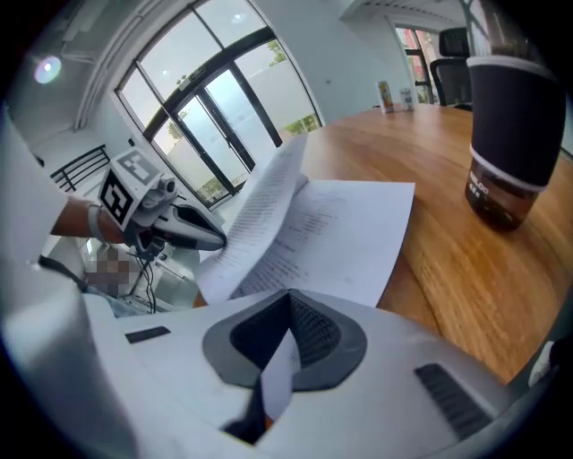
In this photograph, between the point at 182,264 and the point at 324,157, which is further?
the point at 182,264

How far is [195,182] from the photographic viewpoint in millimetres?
3071

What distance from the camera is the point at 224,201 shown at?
11.177 feet

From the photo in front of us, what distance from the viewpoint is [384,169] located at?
18.8 centimetres

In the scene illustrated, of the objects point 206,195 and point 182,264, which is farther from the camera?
point 206,195

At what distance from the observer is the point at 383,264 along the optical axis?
9.7 cm

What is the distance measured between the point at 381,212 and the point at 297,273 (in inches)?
4.44

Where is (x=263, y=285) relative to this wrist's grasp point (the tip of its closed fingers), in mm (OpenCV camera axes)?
(-21, 15, 35)

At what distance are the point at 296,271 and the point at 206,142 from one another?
11.641ft

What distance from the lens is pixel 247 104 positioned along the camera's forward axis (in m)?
2.102

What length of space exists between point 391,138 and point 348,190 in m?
0.238

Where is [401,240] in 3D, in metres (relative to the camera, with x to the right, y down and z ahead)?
(0.101, 0.015, 0.101)

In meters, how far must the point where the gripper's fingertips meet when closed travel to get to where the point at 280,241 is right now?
0.077

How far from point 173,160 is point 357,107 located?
4316 mm

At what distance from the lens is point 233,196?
3.334 meters

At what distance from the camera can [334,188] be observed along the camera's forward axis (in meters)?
0.202

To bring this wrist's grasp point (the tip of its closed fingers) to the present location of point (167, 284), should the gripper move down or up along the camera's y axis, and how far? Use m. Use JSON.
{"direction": "down", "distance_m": 1.056}

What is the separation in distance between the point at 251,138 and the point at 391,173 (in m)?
3.118

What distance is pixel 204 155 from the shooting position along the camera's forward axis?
2.665 metres

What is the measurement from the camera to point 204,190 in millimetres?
3247

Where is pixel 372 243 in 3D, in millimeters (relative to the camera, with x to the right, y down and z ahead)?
(79, 18, 115)

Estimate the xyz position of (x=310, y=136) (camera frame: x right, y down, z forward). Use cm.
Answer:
(10.6, -43.4, 60.0)

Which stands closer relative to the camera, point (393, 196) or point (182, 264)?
point (393, 196)

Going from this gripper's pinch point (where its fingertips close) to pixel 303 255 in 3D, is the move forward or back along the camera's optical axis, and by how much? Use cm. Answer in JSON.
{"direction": "forward", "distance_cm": 3.9}

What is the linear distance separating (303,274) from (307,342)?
0.205 ft

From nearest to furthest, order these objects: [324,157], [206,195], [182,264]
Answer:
[324,157] → [182,264] → [206,195]

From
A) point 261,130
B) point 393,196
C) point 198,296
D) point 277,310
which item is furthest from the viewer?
point 261,130
